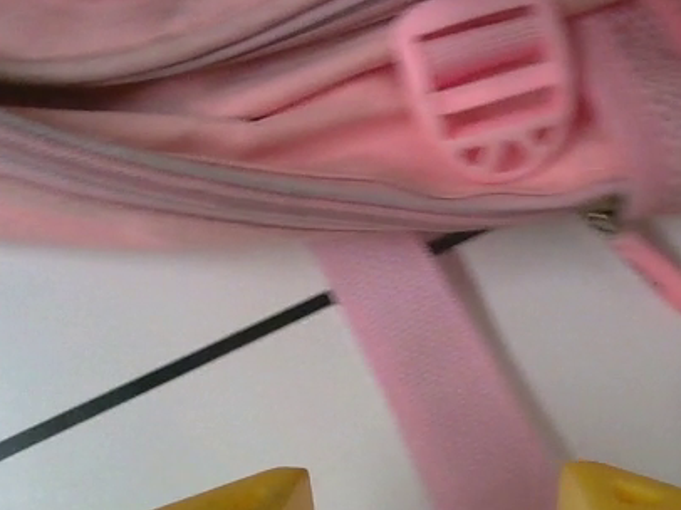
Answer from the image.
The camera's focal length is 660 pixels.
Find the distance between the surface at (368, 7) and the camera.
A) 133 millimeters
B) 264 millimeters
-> A
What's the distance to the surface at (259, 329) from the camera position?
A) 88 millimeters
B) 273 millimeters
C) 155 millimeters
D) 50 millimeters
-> C
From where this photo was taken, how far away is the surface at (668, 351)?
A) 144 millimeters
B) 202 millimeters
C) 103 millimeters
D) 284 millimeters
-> A
